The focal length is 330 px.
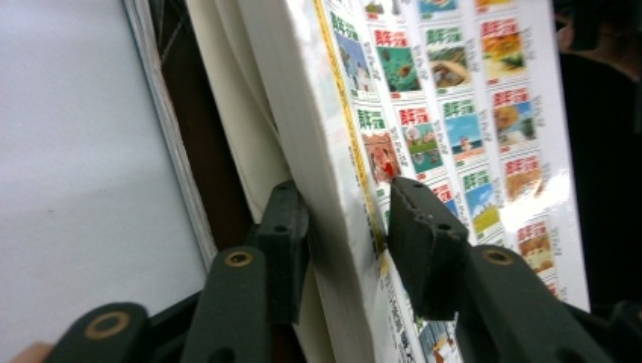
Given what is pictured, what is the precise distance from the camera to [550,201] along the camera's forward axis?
0.188 metres

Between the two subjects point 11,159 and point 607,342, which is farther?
point 11,159

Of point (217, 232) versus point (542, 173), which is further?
point (542, 173)

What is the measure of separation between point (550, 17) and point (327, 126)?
177mm

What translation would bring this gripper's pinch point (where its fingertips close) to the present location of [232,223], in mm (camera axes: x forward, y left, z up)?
(3, 41, -7)

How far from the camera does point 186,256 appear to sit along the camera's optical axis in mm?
106

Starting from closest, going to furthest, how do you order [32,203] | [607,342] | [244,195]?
[607,342] → [32,203] → [244,195]

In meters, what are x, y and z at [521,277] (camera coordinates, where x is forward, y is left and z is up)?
(0.063, -0.039, -0.018)

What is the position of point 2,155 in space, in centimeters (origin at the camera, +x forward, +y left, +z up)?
(8.3, 8.1, 0.7)

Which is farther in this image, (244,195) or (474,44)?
(474,44)

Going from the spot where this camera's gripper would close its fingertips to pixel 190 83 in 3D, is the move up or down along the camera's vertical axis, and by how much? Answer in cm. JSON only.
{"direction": "up", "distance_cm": 4.3}

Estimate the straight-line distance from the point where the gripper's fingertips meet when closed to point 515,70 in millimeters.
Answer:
135

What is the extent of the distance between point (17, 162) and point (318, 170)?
0.078 meters

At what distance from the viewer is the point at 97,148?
0.098 metres

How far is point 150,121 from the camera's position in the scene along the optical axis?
0.368ft

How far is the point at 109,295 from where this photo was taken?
89mm

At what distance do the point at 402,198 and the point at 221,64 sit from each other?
6.6 cm

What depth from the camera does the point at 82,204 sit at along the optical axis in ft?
0.299

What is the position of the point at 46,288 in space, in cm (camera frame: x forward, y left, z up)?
(8.1, 6.8, -2.6)

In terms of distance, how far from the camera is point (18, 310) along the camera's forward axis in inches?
3.01

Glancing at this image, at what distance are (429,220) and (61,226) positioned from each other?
9.5 cm

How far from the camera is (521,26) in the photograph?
0.176m

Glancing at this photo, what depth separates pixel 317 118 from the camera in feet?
0.273

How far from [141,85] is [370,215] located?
9.0cm

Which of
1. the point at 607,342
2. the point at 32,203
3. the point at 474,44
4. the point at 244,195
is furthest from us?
the point at 474,44

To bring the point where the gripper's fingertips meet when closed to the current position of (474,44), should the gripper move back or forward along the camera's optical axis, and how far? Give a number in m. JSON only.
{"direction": "forward", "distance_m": 0.061}
